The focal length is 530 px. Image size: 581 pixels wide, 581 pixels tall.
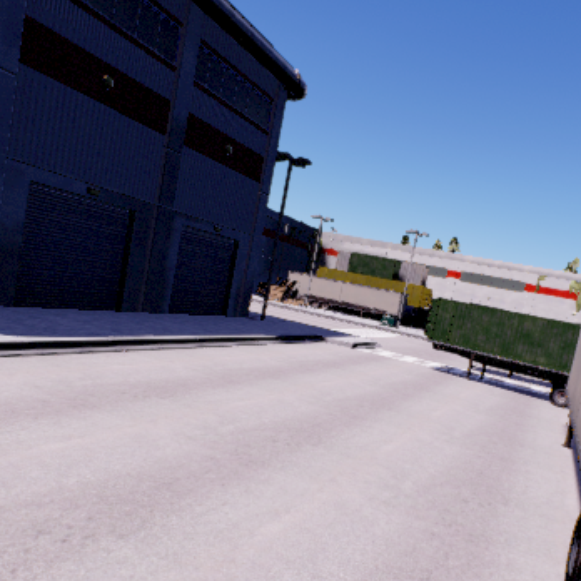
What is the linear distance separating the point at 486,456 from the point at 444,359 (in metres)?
21.8

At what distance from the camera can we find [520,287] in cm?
7042

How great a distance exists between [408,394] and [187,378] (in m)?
7.57

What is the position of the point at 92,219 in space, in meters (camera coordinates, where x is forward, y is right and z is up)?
(23.21, -7.69, 2.66)

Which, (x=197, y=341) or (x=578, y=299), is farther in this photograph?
(x=578, y=299)

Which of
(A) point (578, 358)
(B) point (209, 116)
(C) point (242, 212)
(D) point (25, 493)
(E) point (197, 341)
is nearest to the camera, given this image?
(D) point (25, 493)

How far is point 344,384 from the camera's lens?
57.7 ft

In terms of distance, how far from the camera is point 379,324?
53956 millimetres

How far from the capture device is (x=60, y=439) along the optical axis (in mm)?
8627

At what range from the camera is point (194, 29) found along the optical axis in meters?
25.7

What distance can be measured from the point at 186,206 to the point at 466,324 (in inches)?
579

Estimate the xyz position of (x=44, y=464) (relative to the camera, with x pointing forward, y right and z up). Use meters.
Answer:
(7.58, -3.29, -2.42)

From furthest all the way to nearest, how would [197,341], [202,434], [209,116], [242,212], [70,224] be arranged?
[242,212], [209,116], [70,224], [197,341], [202,434]

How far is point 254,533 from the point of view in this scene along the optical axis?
6.37 metres

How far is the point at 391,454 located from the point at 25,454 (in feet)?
21.0

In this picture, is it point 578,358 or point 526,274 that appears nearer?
point 578,358

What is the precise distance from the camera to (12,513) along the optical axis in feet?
20.2

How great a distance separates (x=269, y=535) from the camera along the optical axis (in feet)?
20.9

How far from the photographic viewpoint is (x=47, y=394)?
1097 centimetres

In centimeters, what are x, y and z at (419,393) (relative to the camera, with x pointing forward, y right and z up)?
(1853, 473, -374)

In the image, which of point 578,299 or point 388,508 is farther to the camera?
point 578,299

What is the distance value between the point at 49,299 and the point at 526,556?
19.9 m

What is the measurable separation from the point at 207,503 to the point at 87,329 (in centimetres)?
1223
